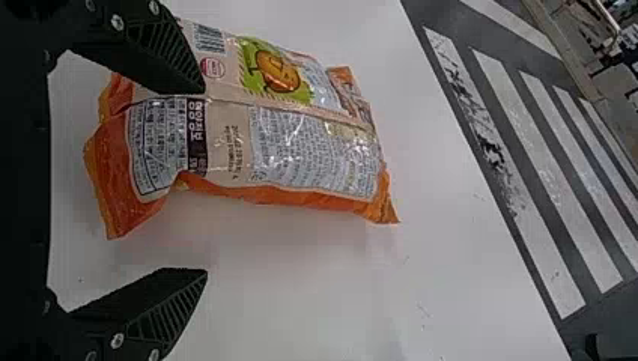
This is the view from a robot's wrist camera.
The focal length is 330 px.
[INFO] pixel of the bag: (301, 151)
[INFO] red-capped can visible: nope
